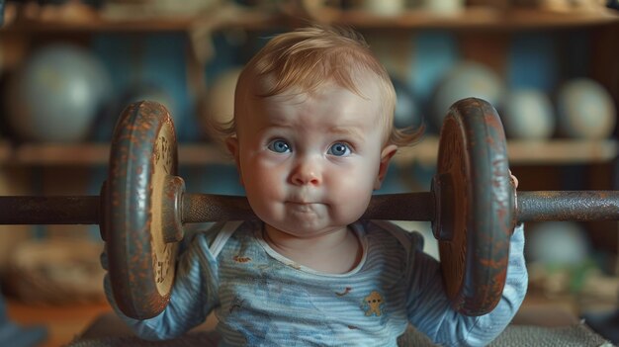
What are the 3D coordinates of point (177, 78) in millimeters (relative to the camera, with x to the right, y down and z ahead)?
(-452, -325, 2541)

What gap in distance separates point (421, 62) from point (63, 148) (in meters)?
1.21

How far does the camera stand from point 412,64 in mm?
2547

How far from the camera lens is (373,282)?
883mm

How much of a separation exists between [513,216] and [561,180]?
1982 mm

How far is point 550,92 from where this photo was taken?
2381 millimetres

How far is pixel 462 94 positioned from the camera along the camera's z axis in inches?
88.4

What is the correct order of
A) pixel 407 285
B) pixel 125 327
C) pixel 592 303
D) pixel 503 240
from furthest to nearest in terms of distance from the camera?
pixel 592 303, pixel 125 327, pixel 407 285, pixel 503 240

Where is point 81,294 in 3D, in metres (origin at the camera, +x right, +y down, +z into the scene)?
(-0.69, 0.37, 2.25)

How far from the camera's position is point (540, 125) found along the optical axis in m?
2.22

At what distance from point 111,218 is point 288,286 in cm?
24

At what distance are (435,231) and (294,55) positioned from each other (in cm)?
25

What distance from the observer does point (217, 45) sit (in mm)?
2512

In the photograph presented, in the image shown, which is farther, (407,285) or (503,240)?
(407,285)

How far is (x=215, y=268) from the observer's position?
35.2 inches

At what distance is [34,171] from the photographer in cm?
257

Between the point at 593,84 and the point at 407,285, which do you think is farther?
the point at 593,84

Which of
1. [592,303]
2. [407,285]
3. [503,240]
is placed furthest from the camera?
[592,303]

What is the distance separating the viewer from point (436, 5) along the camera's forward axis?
221 cm

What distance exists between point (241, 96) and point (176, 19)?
1.46 meters

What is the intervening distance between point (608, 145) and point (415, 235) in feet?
4.93

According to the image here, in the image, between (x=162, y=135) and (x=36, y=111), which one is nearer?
(x=162, y=135)

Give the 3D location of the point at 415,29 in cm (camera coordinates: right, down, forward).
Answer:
(36, -49, 252)
